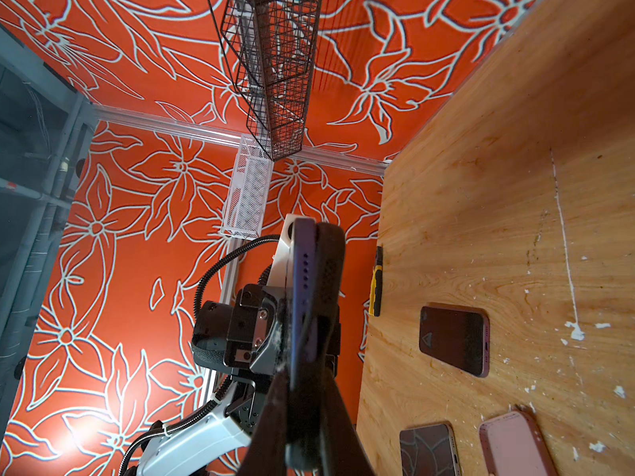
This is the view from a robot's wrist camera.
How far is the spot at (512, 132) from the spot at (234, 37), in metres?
The distance is about 0.476 metres.

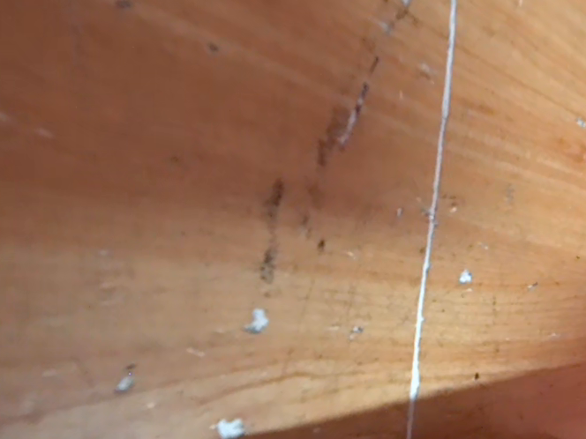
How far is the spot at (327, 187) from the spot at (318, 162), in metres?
The distance is about 0.005 metres.

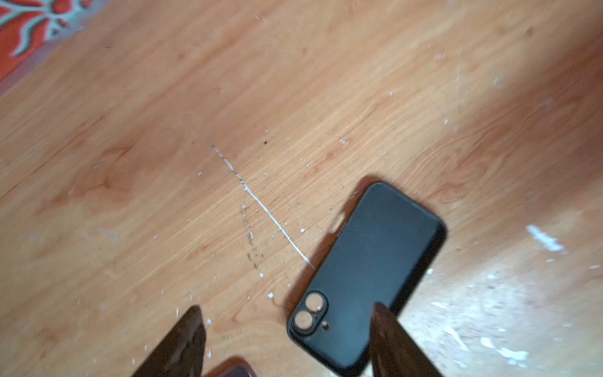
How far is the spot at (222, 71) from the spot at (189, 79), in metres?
The distance is about 0.035 metres.

